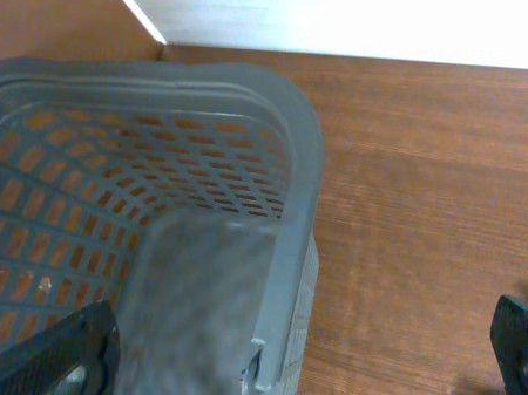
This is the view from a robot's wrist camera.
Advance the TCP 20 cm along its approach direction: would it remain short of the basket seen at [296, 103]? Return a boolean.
false
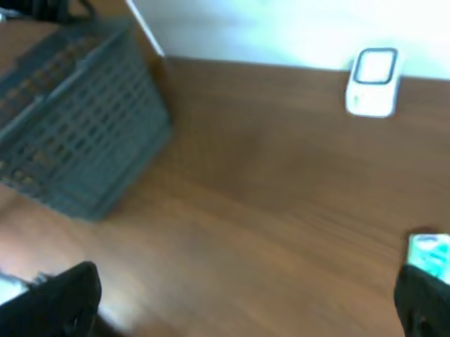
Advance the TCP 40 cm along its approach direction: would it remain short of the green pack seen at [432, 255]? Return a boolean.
false
